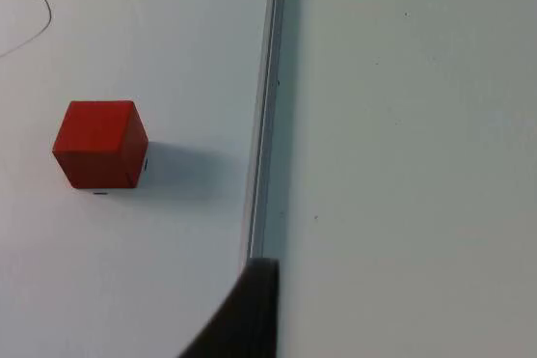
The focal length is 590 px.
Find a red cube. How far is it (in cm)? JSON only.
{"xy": [98, 144], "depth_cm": 42.5}
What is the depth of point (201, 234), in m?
0.435
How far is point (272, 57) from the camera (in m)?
0.561
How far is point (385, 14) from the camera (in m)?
0.604
